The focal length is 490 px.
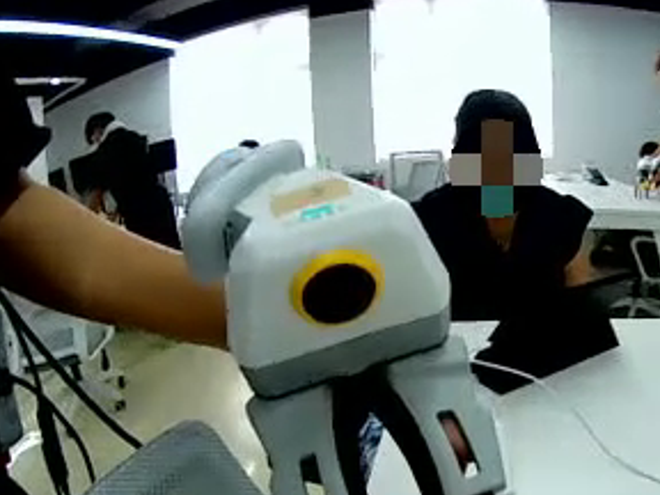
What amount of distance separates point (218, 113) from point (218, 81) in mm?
367

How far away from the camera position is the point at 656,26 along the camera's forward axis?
145.38 inches

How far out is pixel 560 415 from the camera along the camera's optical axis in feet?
1.488

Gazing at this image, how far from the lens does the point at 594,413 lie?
0.444 meters

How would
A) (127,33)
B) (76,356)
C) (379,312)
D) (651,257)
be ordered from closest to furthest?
(379,312), (651,257), (76,356), (127,33)

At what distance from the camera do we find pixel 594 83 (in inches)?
157.84

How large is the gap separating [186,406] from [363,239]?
8.043 ft

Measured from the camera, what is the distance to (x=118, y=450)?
1.993 metres

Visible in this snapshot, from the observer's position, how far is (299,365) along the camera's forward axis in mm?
159

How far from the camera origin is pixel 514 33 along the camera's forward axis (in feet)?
13.746

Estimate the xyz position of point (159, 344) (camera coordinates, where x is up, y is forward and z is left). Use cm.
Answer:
(-62.3, 332.0, 125.9)

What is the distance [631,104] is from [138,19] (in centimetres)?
505.3

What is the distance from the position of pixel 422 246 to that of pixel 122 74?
20.792ft

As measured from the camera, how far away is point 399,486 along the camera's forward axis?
0.394m

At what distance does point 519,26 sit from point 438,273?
192.00 inches

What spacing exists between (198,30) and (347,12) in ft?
5.645

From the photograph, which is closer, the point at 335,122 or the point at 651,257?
the point at 651,257

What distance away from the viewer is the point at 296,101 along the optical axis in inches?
194.69

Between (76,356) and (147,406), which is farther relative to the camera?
(147,406)

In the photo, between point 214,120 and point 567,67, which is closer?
point 567,67

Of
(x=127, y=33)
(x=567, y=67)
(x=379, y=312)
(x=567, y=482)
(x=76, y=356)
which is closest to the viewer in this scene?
(x=379, y=312)

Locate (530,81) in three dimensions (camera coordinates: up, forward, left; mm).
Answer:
(1691, 4223, -1786)

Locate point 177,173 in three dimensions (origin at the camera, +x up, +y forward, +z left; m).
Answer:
(0.913, 5.409, 1.784)
